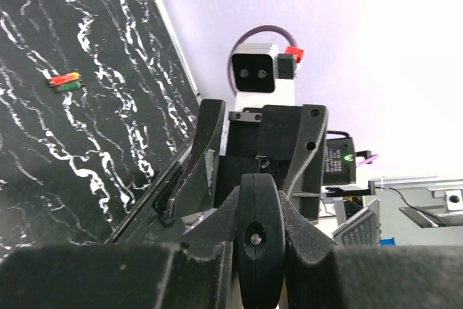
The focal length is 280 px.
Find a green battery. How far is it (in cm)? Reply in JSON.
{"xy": [75, 85], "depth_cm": 39.9}
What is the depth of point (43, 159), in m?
0.353
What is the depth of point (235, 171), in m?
0.255
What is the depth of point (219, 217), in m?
0.098
